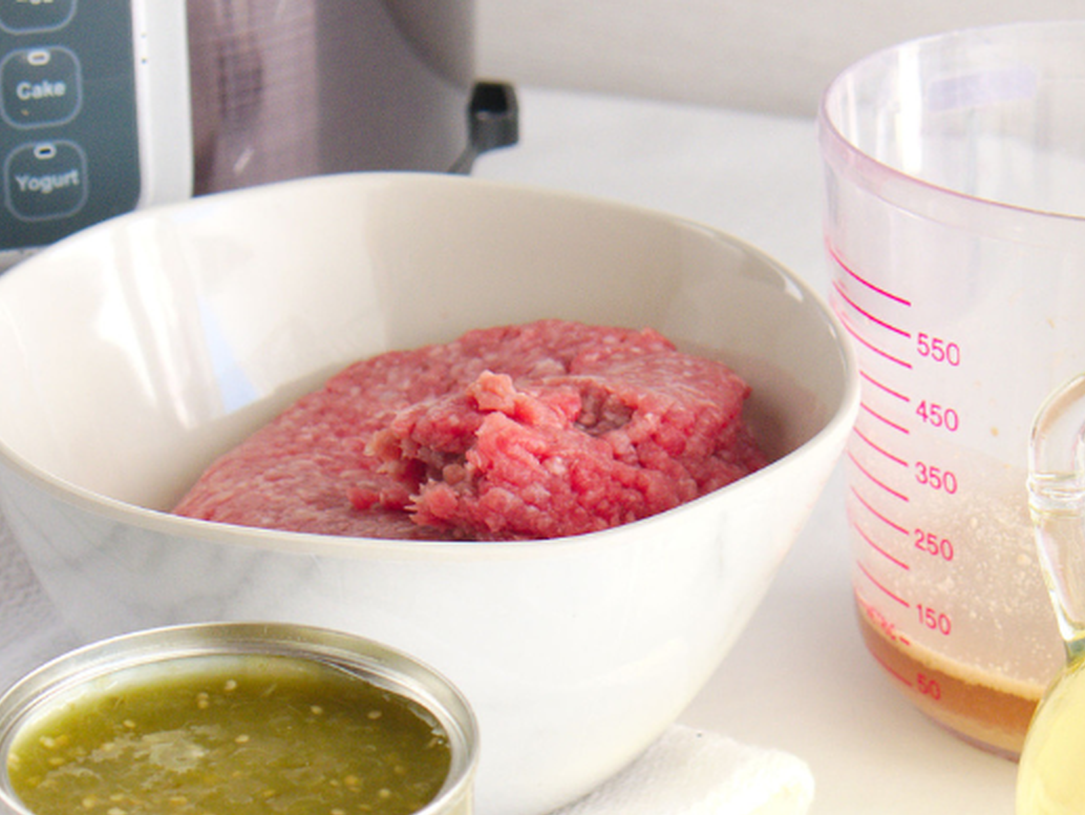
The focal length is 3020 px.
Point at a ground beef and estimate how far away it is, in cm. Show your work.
Position in the image: (492, 442)
Edges: (177, 507), (739, 408)
Size in the image = sqrt((739 - 177)^2 + (507 - 408)^2) = 571 px
True size ≈ 11.6 cm
Depth = focal length * true size / size in the image = 3020 * 11.6 / 571 = 61.4 cm
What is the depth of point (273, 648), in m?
0.524
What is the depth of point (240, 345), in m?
0.687
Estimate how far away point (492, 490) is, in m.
0.585
